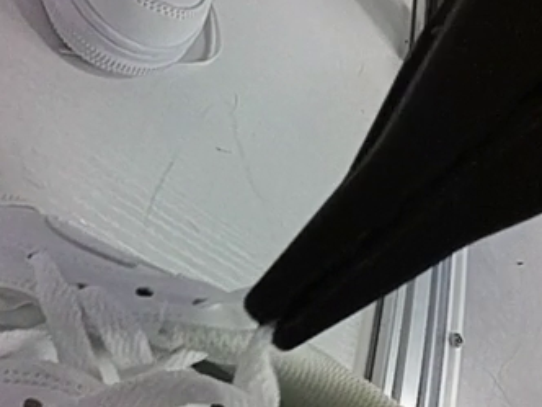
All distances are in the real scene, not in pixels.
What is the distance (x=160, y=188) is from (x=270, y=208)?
0.235ft

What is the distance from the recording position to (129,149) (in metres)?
0.245

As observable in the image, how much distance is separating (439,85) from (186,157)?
8.13 inches

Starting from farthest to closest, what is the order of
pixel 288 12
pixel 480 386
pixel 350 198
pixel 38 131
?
1. pixel 480 386
2. pixel 288 12
3. pixel 38 131
4. pixel 350 198

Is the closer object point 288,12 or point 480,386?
point 288,12

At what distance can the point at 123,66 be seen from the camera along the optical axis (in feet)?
0.771

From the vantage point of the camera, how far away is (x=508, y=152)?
7.2cm

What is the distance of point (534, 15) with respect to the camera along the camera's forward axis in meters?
0.069

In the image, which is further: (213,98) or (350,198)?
(213,98)

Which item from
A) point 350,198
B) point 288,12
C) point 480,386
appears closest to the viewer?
point 350,198

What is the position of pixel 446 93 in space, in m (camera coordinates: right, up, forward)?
(0.024, 0.015, 0.074)

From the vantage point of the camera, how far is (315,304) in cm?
8.3

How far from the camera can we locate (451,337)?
0.380 meters

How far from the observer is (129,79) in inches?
10.07

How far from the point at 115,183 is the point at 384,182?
179 mm

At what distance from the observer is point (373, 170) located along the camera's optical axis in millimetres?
78

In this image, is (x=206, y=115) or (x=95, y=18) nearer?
(x=95, y=18)

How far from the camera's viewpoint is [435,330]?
37.2cm

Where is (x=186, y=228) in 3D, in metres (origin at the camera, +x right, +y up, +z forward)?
(-0.039, -0.012, 0.259)

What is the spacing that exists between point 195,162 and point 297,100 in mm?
104

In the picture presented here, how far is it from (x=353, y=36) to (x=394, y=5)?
4.33 inches

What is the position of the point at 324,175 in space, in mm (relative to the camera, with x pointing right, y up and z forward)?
(33, 17, 347)

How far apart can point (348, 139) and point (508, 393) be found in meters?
0.274
